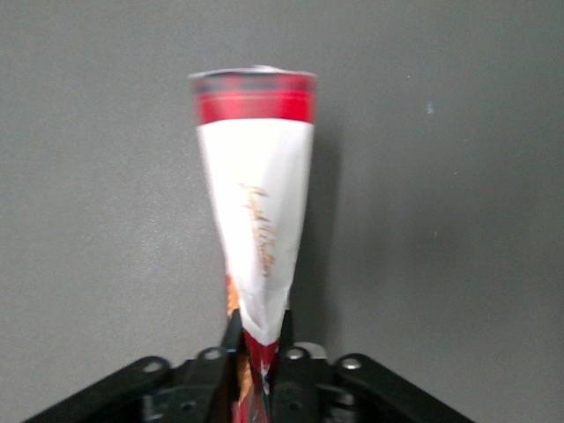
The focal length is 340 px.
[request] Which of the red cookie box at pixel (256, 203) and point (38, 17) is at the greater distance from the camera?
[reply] Point (38, 17)
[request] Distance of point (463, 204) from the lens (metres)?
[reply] Approx. 0.237 metres
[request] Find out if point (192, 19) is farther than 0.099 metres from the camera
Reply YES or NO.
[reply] YES
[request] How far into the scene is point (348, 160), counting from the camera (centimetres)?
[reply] Approx. 22.9 centimetres
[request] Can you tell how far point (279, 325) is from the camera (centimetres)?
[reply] Approx. 12.8 centimetres
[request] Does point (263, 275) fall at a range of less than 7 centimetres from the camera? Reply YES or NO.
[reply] NO
